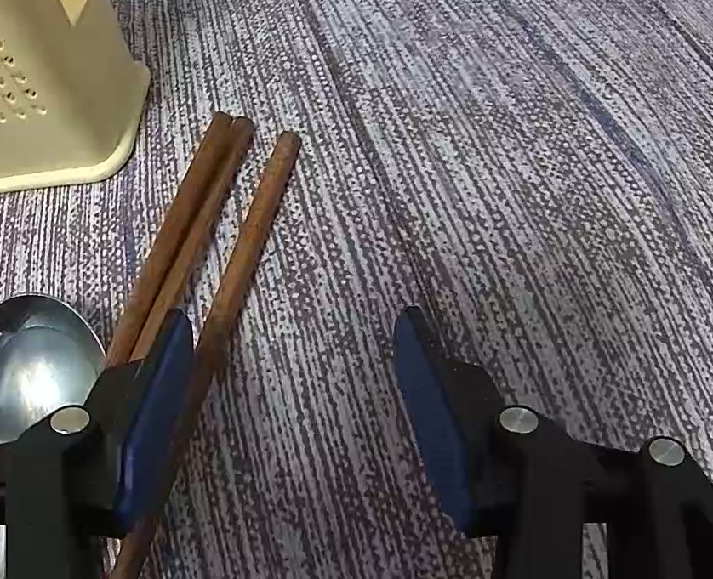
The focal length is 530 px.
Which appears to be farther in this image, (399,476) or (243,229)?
(243,229)

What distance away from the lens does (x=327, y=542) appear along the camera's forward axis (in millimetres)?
116

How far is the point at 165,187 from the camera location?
0.534 feet

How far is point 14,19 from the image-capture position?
104 mm

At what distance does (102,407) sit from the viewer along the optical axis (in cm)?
8.0

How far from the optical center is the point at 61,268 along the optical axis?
0.15m

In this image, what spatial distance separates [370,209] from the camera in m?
0.15

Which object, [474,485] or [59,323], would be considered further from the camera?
[59,323]

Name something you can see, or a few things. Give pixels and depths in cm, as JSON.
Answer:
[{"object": "round table", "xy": [547, 82], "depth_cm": 17.2}, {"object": "brown sticks", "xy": [253, 234], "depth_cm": 14.7}, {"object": "spoon", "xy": [37, 362], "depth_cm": 11.8}]

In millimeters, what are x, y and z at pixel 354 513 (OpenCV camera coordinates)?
(1, 54, 118)

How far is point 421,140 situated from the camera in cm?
16.4

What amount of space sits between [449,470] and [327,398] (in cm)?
5.8

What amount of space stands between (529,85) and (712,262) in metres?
0.09

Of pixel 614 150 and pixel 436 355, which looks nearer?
pixel 436 355

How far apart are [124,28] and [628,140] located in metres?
0.22

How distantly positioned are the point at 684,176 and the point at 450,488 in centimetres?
13.9

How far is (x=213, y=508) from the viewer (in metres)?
0.12

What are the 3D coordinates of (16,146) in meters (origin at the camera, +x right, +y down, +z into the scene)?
(-0.118, -0.046, 0.149)
